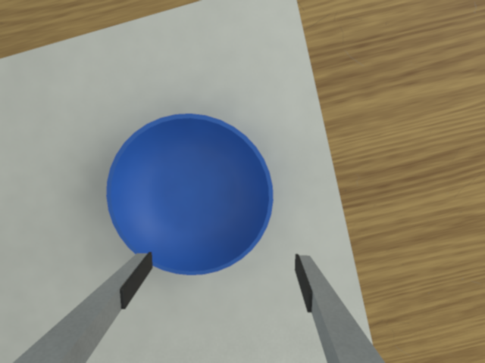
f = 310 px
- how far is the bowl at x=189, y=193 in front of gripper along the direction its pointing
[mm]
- 113 mm
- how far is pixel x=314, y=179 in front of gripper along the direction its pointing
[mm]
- 122 mm
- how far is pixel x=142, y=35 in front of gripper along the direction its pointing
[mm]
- 117 mm
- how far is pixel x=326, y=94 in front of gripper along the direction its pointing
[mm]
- 124 mm
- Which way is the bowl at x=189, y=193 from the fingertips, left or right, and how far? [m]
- Left by 0.035 m
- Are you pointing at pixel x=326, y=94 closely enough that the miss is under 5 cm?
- No
